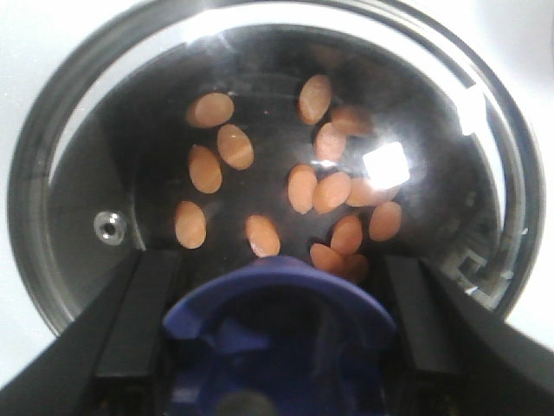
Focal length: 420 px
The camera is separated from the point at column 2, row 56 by 215 millimetres.
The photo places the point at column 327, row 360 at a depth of 95 millimetres.
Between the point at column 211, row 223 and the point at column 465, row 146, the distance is 141 millimetres.
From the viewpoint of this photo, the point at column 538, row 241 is 202 millimetres away.
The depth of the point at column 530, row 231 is 206 millimetres.
